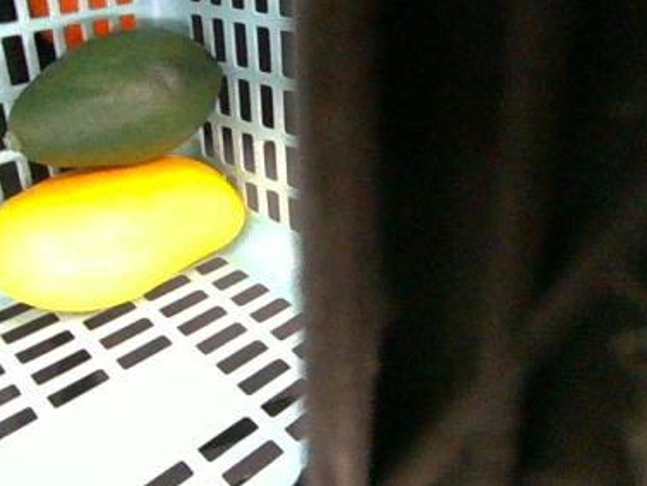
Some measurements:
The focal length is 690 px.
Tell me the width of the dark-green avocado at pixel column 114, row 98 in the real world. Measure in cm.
5.3 centimetres

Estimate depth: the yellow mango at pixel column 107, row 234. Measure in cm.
27.8 centimetres

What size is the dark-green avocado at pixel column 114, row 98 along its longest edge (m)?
0.088 metres

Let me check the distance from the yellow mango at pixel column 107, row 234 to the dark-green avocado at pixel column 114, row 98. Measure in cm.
5.5 centimetres

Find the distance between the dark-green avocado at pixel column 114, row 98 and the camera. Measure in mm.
269 millimetres

